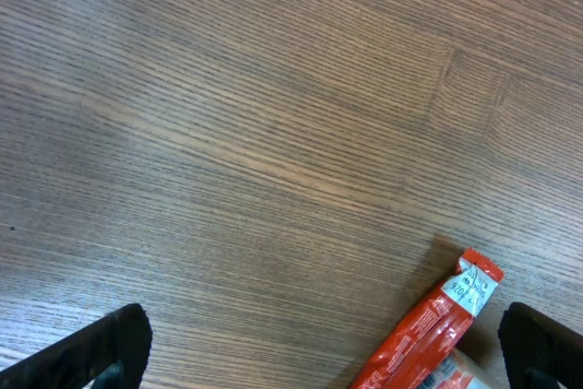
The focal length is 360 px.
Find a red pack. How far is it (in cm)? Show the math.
Position in the image: (417, 345)
Endpoints: (406, 315), (448, 353)
Span in pixels = √((448 - 406)² + (353 - 315)²) = 57 px
True span ≈ 3.1 cm
Distance = focal length × true span / span in pixels = 360 × 3.1 / 57 = 19.6 cm
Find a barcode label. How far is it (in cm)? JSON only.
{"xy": [443, 372], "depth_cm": 20.3}
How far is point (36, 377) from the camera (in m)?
0.060
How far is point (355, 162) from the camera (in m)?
0.191
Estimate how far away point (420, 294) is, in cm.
20.7
